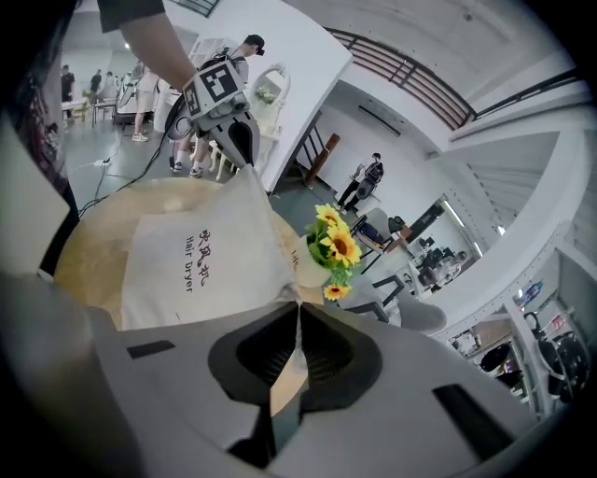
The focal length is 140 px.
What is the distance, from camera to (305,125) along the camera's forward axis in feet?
4.57

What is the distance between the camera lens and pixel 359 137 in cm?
311.9

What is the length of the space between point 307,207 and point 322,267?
224.7 cm

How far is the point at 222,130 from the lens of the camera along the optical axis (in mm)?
200

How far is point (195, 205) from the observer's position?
1.046ft

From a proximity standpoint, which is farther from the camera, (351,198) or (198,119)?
(351,198)

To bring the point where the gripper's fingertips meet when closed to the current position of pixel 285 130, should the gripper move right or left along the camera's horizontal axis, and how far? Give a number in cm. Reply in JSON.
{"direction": "left", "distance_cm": 17.6}

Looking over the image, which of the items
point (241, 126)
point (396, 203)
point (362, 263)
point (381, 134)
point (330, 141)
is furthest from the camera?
point (396, 203)

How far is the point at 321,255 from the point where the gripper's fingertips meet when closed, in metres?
0.17

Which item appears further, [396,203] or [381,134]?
[396,203]

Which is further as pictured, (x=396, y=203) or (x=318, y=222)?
(x=396, y=203)

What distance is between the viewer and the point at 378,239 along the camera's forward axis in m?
1.64

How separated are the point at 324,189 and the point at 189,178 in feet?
12.37

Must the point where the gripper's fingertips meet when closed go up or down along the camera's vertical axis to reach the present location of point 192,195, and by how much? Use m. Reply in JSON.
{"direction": "up", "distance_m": 0.162}

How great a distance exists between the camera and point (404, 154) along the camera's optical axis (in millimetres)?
2850

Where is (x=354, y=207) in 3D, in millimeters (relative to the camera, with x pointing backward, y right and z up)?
(-3925, 1550, 768)

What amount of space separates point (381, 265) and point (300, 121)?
2.94m

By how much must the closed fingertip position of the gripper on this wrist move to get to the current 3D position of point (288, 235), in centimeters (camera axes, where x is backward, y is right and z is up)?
(-33.1, -3.2, 4.9)

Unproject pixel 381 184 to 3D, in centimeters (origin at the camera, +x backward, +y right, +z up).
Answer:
(-340.2, 213.6, 133.8)

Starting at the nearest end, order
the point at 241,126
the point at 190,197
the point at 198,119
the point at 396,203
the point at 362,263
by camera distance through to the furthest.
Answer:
the point at 198,119 → the point at 241,126 → the point at 190,197 → the point at 362,263 → the point at 396,203

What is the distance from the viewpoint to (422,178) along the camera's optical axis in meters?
2.90

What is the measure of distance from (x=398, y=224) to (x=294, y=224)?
8.853 ft

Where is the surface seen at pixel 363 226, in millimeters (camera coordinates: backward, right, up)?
(-1651, 757, 96)

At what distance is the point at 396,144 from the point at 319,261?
4.16 metres

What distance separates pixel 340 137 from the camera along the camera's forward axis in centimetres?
328.9

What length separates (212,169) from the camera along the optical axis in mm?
1656

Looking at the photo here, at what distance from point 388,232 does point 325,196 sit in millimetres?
2096
